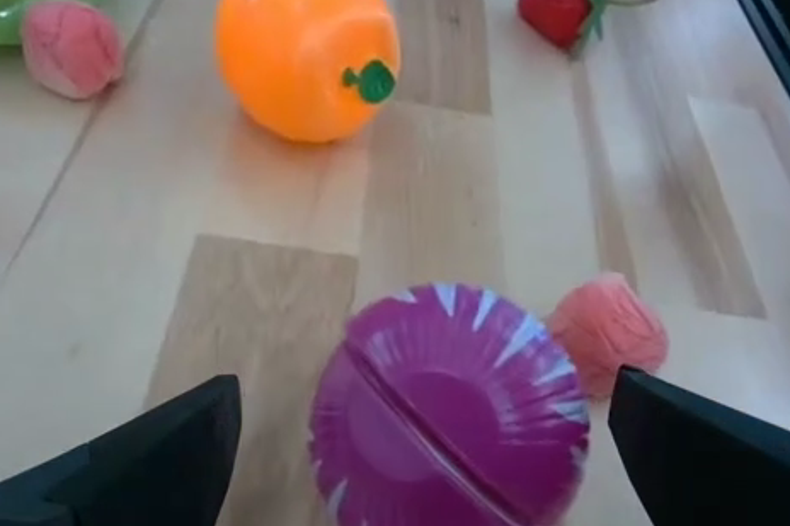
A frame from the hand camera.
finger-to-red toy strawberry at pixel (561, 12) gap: 19.3cm
